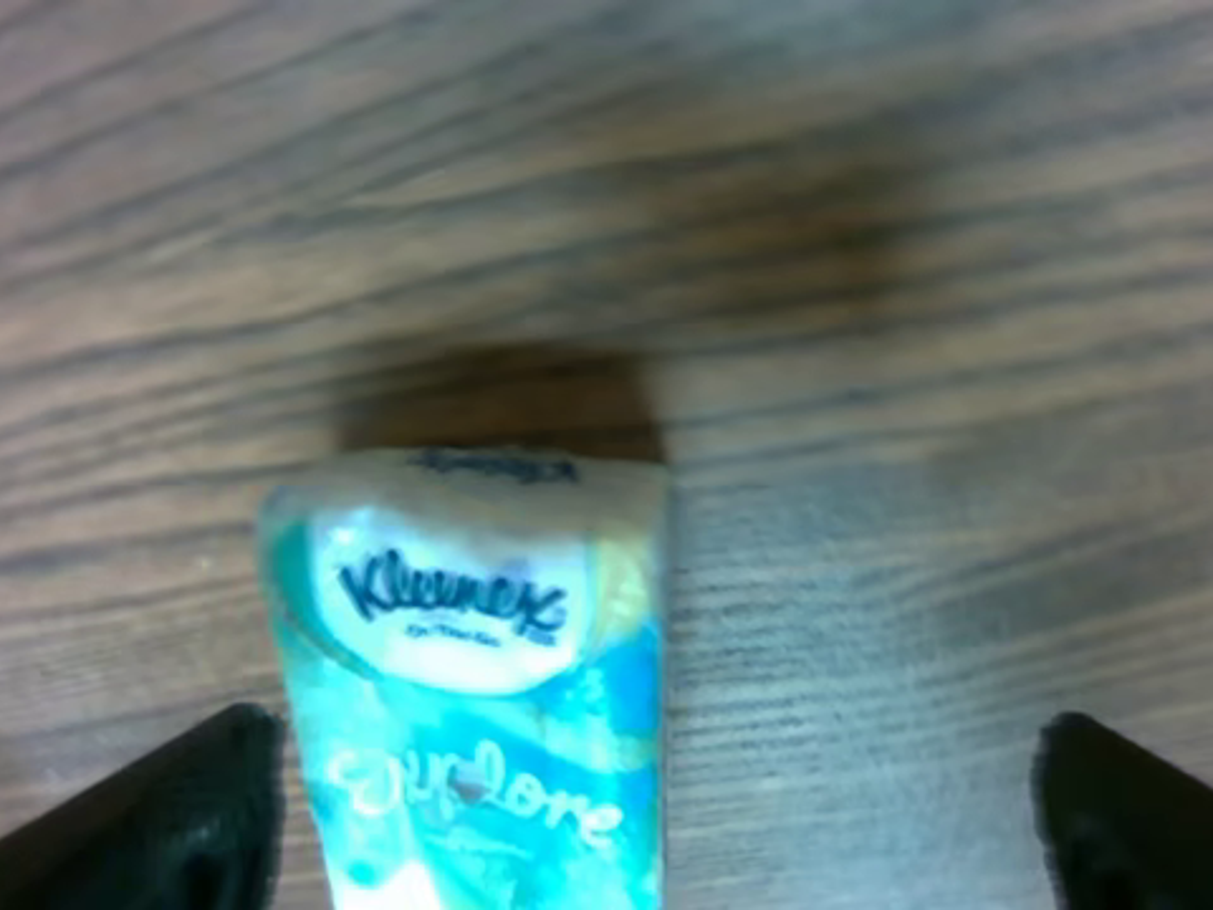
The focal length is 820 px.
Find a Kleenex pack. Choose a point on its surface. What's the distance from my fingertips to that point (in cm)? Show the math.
Where the fingertips would meet: pixel (678, 751), depth ~ 9.5 cm
Kleenex pack: pixel (471, 709), depth ~ 10.8 cm
Ahead = object depth - fingertip depth = 10.8 - 9.5 = 1.3 cm
Right of the fingertips ~ -2.7 cm
Down from the fingertips ~ -0.1 cm
Straight-line distance = sqrt(ahead**2 + right**2 + down**2) = sqrt(1.3**2 + (-2.7)**2 + (-0.1)**2) = 3.0 cm
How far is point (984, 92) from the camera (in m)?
0.103
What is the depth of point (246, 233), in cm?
11.4
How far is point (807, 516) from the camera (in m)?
0.126
